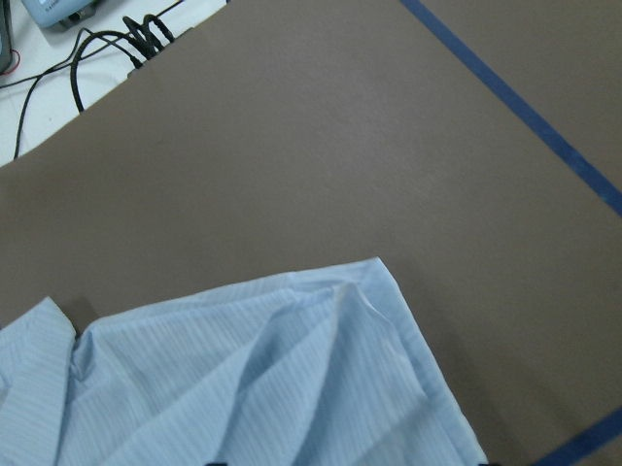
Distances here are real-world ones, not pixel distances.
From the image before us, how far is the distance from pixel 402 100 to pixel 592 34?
0.411 ft

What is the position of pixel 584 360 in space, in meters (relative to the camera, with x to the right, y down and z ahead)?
(0.143, 0.068, 0.235)

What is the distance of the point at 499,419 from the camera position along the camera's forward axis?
237 mm

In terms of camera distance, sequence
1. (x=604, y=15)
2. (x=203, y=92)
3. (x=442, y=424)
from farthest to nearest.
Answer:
(x=203, y=92) > (x=604, y=15) > (x=442, y=424)

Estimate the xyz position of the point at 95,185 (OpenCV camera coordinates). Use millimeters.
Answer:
(-175, -37, 362)

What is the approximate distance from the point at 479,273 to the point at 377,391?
9.0 cm

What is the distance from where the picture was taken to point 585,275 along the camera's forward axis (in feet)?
0.81

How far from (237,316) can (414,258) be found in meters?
0.12

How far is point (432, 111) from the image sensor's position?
0.990 ft

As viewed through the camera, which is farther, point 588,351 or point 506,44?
point 506,44

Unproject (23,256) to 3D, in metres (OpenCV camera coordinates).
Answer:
(-0.231, 0.020, 0.359)

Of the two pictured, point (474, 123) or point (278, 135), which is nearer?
point (474, 123)

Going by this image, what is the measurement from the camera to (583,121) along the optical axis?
0.27 m

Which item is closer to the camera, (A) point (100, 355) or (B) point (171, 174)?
(A) point (100, 355)

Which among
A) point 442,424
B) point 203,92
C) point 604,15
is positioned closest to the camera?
point 442,424

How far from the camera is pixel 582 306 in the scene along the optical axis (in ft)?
0.80

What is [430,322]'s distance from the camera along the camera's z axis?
262 mm

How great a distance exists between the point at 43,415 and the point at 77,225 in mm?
139

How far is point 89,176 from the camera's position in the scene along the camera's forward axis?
36.7cm

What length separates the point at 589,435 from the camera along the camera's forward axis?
224 mm

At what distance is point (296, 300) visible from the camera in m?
0.28

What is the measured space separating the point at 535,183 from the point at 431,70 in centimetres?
10.6

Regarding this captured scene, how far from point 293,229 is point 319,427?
0.406 ft
